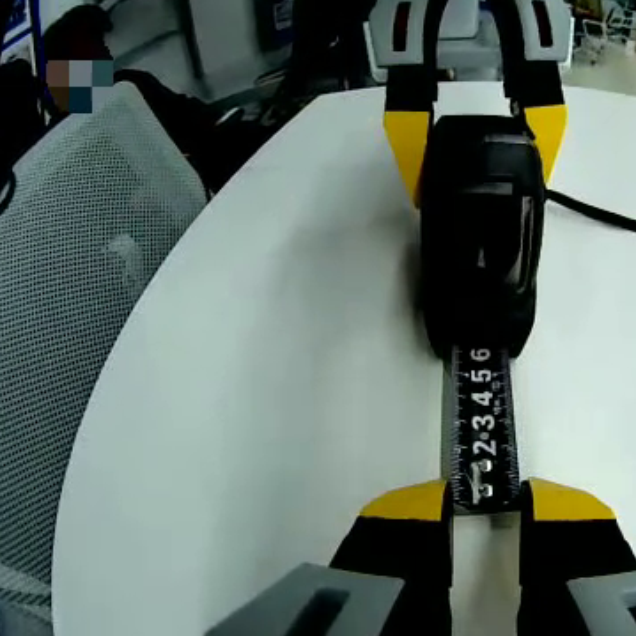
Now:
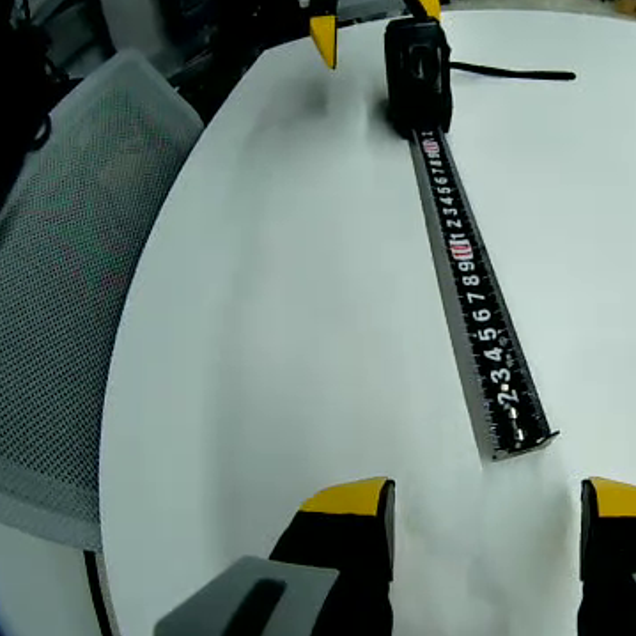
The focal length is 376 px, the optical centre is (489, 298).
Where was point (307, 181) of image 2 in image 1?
[273, 401]
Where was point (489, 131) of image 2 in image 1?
[580, 366]
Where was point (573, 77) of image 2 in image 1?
out of view
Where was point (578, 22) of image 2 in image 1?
out of view
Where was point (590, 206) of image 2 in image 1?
out of view
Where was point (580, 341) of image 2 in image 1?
out of view
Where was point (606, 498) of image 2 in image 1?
on the gripper
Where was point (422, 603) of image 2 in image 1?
out of view
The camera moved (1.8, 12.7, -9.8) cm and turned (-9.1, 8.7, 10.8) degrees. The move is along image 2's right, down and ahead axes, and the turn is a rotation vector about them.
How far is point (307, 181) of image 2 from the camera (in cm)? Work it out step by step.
Match in image 1: (273, 401)
Lens distortion: too large to triangulate
Depth: about 23.5 cm
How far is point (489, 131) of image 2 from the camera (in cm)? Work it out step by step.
Match in image 1: (580, 366)
Lens distortion: too large to triangulate
Depth: about 27.0 cm
